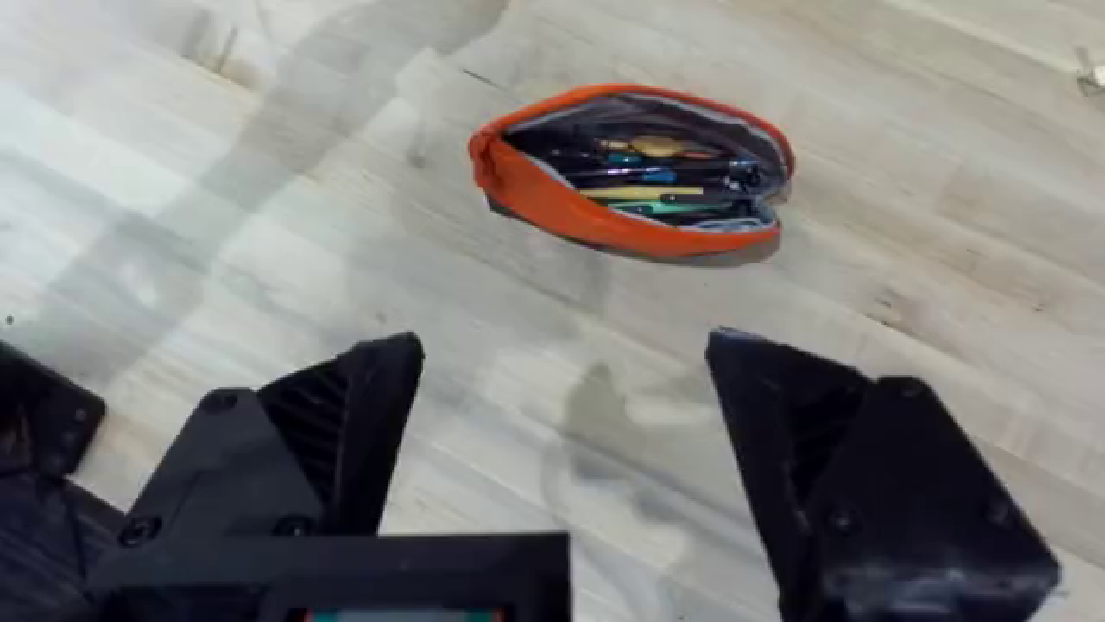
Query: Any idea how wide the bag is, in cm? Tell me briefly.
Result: About 11.5 cm.
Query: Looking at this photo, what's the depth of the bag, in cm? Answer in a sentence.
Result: The depth is 45.5 cm.
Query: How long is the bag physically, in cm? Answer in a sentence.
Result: It's about 23.9 cm long.
